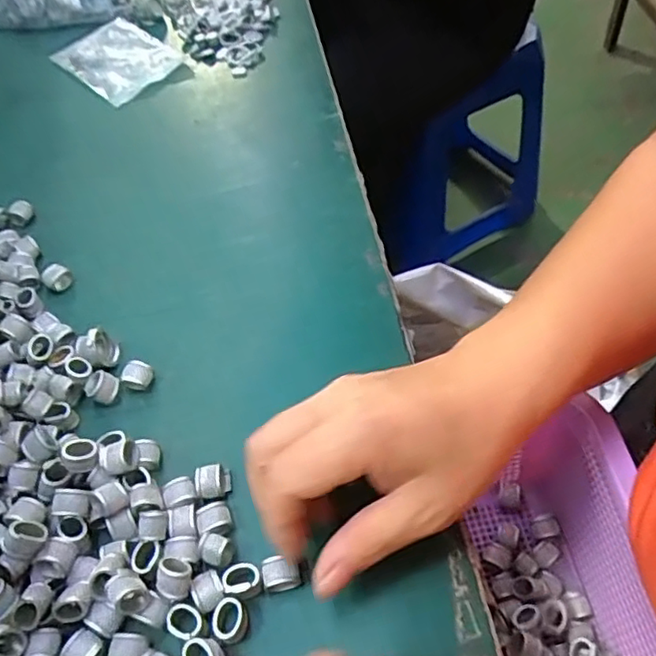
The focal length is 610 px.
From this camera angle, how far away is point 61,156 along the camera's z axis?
499 mm

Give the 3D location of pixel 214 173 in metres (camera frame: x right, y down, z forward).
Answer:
(-0.082, -0.111, 0.445)

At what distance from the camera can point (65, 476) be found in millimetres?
294

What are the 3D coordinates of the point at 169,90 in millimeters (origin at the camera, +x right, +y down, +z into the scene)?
(-132, -199, 518)

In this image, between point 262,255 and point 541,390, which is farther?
point 262,255

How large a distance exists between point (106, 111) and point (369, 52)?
39.0 cm

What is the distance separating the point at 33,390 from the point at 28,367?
16 millimetres

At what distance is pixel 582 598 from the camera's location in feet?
1.119

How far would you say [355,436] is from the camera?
8.97 inches

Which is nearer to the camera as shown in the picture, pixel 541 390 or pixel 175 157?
pixel 541 390

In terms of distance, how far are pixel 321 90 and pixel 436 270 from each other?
0.214 m

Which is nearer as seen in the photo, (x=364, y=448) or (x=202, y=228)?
(x=364, y=448)

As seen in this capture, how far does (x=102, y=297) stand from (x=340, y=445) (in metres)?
0.229

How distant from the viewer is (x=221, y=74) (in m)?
0.527

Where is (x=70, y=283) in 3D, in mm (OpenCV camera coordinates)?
(-168, -29, 397)

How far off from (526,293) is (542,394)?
66 millimetres

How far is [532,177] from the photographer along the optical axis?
1.293m

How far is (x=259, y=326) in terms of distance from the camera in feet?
1.193

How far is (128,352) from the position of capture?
0.360 m

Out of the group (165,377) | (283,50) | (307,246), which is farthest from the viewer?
(283,50)

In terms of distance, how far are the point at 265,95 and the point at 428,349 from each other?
0.365 meters

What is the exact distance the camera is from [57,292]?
39.1cm

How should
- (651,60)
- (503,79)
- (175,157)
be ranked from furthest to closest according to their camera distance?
(651,60), (503,79), (175,157)
